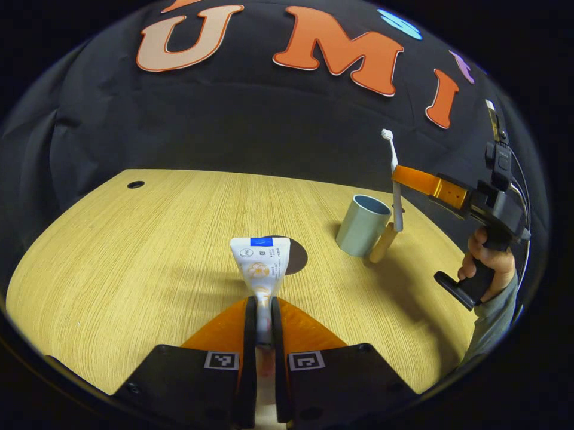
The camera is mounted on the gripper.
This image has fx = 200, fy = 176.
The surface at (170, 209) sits thirty-eight centimetres from the camera.
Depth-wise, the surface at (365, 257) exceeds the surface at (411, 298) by nine centimetres.
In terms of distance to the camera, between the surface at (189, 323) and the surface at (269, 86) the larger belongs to the surface at (269, 86).
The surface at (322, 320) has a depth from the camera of twenty-three centimetres.
